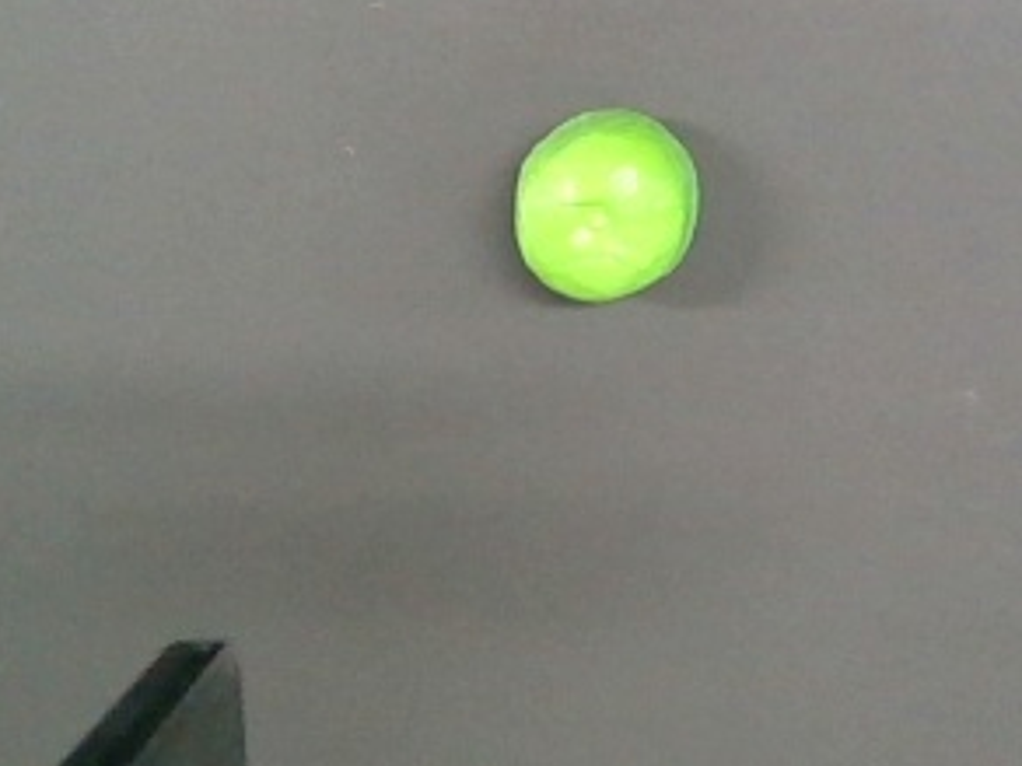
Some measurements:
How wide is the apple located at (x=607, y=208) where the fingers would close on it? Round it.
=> 7 cm.
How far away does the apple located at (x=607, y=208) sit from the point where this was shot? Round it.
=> 52 cm.
